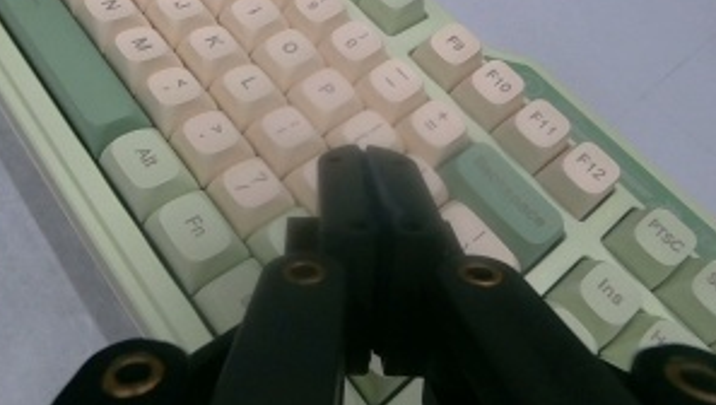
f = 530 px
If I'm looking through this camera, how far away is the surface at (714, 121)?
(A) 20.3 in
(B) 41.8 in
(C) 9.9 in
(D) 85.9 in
C
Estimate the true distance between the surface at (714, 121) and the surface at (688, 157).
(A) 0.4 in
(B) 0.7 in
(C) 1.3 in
C
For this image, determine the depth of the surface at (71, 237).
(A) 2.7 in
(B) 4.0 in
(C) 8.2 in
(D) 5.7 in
D
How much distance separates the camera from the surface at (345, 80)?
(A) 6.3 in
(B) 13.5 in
A
